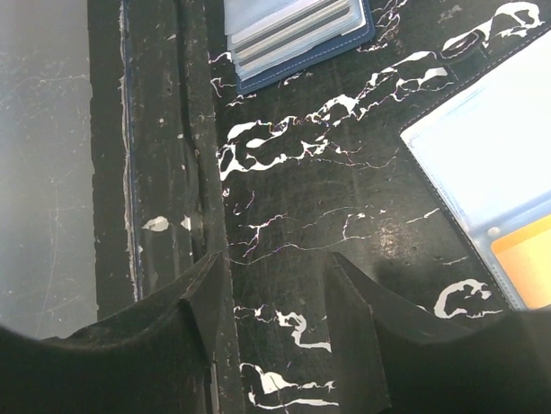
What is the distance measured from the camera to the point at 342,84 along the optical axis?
252 mm

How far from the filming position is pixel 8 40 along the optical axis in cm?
51.8

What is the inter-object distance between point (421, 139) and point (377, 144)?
1.13 inches

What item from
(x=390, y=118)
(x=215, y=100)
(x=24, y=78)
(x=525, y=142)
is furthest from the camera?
(x=24, y=78)

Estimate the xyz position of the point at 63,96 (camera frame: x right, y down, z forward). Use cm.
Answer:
(-23.3, -12.1, 42.7)

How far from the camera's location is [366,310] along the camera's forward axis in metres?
0.086

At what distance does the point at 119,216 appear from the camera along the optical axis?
35.3 cm

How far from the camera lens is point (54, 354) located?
0.042 meters

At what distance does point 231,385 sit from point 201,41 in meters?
0.273

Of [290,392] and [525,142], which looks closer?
[525,142]

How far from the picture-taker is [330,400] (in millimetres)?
232

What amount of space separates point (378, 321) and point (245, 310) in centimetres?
20.4

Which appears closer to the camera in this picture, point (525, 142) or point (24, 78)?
point (525, 142)

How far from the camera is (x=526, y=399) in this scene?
0.035 meters

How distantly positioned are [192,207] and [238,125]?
0.075 meters

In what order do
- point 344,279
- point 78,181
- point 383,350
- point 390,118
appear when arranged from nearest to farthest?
point 383,350
point 344,279
point 390,118
point 78,181

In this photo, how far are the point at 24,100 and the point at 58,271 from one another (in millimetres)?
228

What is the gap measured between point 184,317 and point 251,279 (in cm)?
18.4

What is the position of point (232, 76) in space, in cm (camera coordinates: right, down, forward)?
(-3.3, -10.1, 30.3)

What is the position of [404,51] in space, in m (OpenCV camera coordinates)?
(0.077, -0.093, 0.233)

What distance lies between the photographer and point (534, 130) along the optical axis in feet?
0.608

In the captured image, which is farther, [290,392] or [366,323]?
[290,392]

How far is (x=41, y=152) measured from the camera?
438 mm
